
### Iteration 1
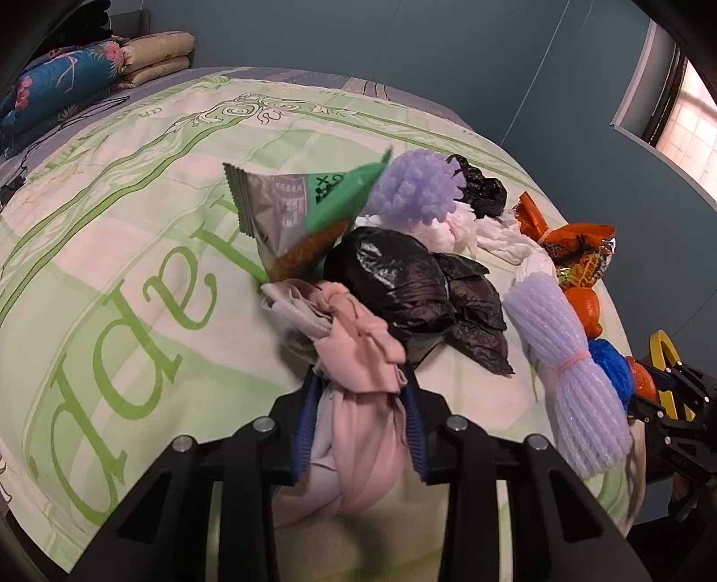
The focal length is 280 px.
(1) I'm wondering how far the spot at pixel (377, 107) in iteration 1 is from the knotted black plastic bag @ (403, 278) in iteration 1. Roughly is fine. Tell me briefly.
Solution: approx 56 cm
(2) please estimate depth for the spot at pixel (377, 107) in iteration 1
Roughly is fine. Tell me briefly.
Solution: Roughly 48 cm.

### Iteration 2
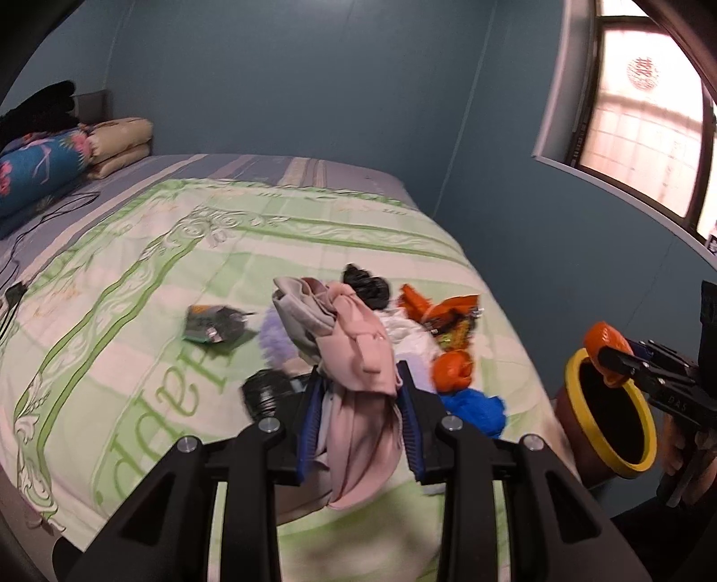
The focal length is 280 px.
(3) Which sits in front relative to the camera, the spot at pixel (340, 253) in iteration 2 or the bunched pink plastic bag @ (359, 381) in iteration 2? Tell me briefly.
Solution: The closer one is the bunched pink plastic bag @ (359, 381) in iteration 2.
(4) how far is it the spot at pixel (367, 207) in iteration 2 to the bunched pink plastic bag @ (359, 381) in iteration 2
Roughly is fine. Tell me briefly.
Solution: Just about 70 cm.
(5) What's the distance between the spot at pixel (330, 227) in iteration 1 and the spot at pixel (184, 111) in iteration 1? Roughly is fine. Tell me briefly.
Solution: Roughly 47 cm.
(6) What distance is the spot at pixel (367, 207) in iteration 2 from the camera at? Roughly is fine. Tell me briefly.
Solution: Maybe 73 cm.
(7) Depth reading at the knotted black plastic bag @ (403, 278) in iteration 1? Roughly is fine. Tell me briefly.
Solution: It's 11 cm away.
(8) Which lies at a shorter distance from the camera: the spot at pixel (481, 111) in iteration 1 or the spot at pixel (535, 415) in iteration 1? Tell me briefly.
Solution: The spot at pixel (535, 415) in iteration 1, I think.
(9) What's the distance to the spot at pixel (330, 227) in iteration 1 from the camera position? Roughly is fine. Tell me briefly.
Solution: I'd estimate 11 cm.
